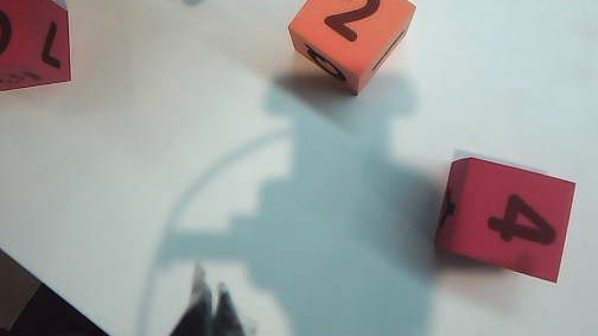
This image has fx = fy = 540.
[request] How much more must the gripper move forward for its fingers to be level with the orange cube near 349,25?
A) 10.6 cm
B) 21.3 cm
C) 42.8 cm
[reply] B
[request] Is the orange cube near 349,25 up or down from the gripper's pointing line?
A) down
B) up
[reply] A
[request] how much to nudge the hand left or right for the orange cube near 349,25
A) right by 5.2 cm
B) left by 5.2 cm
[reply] A
